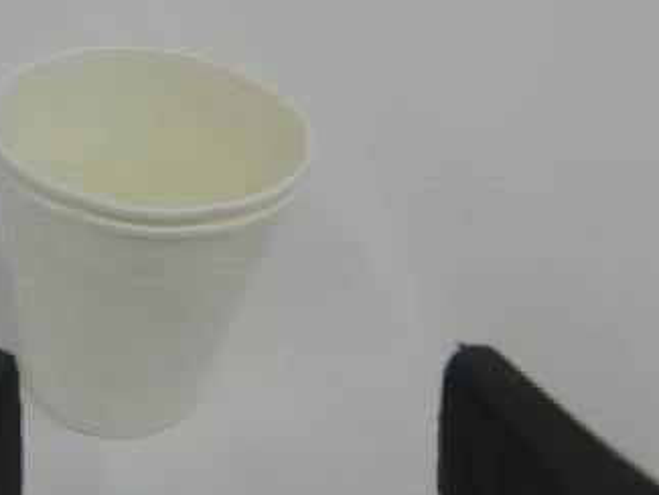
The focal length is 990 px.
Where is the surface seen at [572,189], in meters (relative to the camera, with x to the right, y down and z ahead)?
(0.092, -0.023, 0.397)

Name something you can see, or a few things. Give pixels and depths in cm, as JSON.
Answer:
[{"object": "cup", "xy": [142, 246], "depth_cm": 21.4}]

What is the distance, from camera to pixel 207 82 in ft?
0.847

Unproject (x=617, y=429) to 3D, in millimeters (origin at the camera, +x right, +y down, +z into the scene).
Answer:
(82, 52, 308)

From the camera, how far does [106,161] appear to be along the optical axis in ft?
0.865

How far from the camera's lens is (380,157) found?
38.5cm

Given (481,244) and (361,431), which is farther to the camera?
(481,244)

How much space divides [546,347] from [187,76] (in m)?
0.146

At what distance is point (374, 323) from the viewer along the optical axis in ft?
1.039

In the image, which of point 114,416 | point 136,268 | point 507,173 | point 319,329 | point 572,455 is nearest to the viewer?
point 572,455

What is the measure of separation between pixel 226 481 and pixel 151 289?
0.208 ft

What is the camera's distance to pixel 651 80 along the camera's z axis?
0.481 m

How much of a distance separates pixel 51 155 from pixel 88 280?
0.042 meters

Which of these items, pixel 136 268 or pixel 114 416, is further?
pixel 114 416

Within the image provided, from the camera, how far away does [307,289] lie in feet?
1.054

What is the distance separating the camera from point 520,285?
1.138 feet

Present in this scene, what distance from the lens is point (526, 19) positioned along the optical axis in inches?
19.82

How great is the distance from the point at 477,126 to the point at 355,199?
82mm
